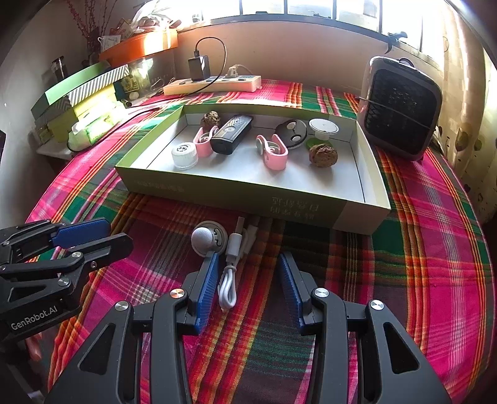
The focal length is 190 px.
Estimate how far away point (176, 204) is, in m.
0.17
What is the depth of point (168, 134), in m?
0.22
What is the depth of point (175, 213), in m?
0.16
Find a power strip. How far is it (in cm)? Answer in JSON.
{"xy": [214, 83], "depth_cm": 37.2}
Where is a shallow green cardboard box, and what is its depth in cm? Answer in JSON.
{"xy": [235, 194], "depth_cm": 13.7}
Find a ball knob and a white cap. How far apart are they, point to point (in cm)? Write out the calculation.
Ball knob: pixel (208, 237), depth: about 11.5 cm
White cap: pixel (184, 153), depth: about 18.2 cm
Offset across the image: about 8.4 cm
Depth offset = 18.2 - 11.5 = 6.7 cm
Straight-line distance = sqrt(offset across the image^2 + depth offset^2) = sqrt(8.4^2 + 6.7^2) = 10.7 cm
